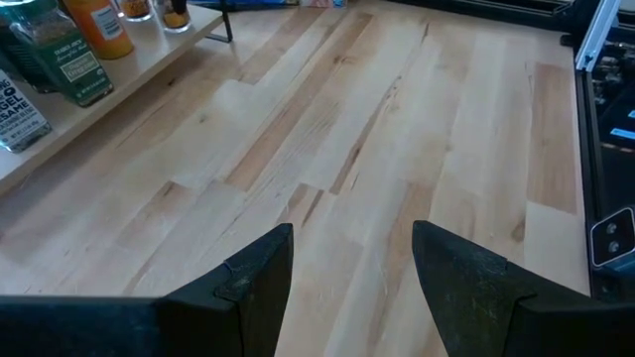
how much to nudge the hand left or right for the shelf board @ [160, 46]
No need to be exact.
Answer: left 225mm
Per the end effector's camera, does it need to go up or down to point at the shelf board?
Answer: up
How far past the fingertips, in the pointing direction, is the shelf board? No need to be exact.
Answer: 365mm
